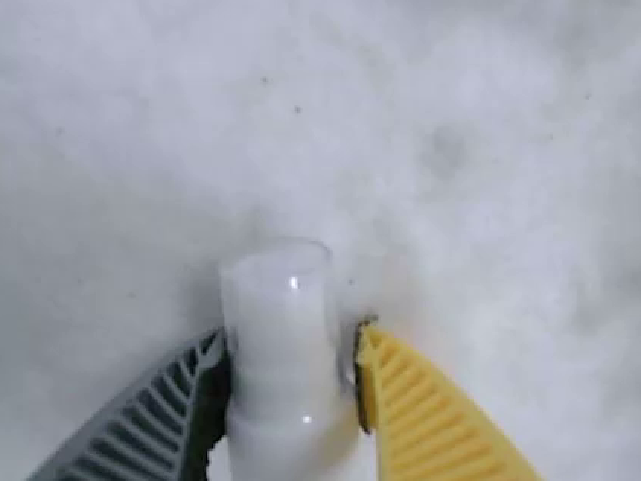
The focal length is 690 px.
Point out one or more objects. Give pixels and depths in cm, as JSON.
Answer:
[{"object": "table", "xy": [5, 105], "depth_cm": 11.4}]

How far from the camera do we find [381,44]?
10.9 cm

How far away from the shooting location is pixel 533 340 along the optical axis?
12.5 cm

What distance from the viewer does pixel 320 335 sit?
114 mm

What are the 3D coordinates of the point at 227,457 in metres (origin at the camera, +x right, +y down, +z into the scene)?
(-0.018, 0.042, 0.134)

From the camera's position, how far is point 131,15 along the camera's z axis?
0.357ft

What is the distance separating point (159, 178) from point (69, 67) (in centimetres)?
2.3

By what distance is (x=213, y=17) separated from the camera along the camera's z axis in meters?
0.109

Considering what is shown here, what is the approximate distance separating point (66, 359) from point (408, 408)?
0.216 feet

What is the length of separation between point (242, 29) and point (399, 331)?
5.9 centimetres

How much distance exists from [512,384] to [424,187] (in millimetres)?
42

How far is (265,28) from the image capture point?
0.109 metres

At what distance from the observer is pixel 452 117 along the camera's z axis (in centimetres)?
11.3

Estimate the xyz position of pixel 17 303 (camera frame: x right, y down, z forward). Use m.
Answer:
(-0.055, 0.012, 0.125)

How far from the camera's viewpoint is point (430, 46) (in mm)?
109
